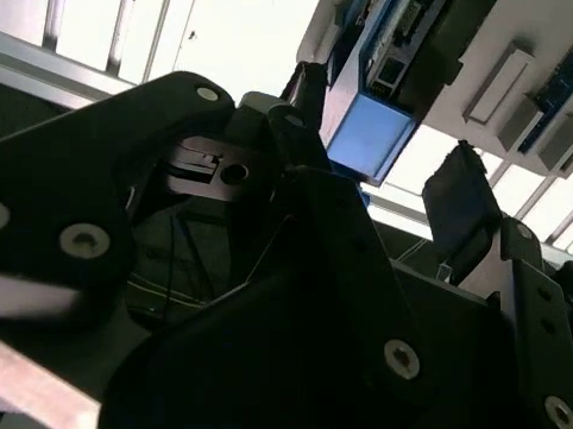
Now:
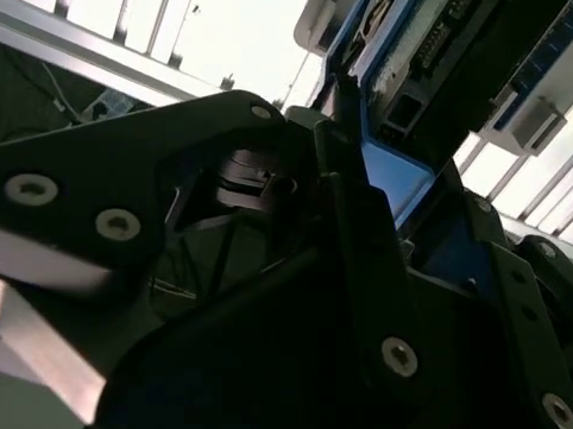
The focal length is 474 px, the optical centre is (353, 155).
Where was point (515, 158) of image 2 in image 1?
[542, 179]
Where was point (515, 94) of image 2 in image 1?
[540, 113]
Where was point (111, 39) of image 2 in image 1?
[104, 72]
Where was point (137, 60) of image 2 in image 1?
hidden
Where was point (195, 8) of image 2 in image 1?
[191, 35]
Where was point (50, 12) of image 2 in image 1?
[38, 45]
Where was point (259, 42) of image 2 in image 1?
[262, 67]
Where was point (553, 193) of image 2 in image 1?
out of view
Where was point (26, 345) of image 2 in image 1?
on the gripper
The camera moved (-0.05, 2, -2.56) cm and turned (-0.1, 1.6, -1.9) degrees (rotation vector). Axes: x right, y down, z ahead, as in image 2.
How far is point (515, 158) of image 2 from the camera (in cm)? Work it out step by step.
Same point in image 1: (542, 179)
Lens distortion: small
With the camera's turn undone = (542, 179) rotated by (0.1, -1.6, 1.9) degrees = (526, 184)
Shift in y = 184 - 158 = 26 px
Pixels from centre = 184 - 155 = 29 px
Depth = (focal length * move down - pixels from centre * move ahead) / shift = (474 * 2 - 29 * (-2.56)) / 26 = (948 - (-74.24)) / 26 = 1022.24 / 26 = 39.3 cm
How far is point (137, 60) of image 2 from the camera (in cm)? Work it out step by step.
Same point in image 1: hidden, so can't triangulate
Depth ~ 33.9 cm
